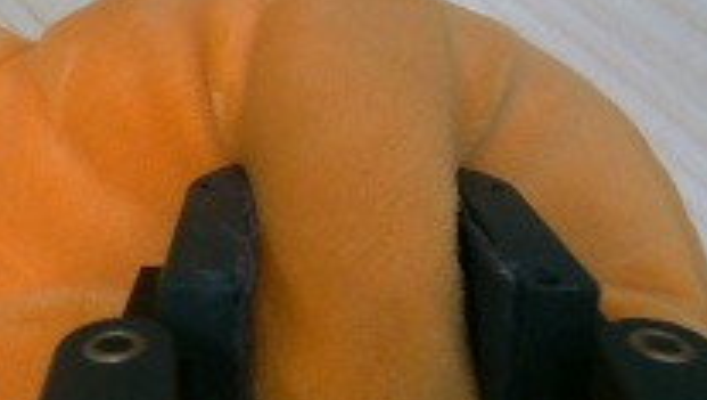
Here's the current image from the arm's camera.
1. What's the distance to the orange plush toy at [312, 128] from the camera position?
Approx. 9.8 cm
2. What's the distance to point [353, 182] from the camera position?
Approx. 9.3 cm
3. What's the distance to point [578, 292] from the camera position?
Approx. 7.7 cm
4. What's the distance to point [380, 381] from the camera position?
Approx. 8.5 cm
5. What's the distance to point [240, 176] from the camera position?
Approx. 11.0 cm
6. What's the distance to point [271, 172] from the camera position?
Approx. 9.9 cm
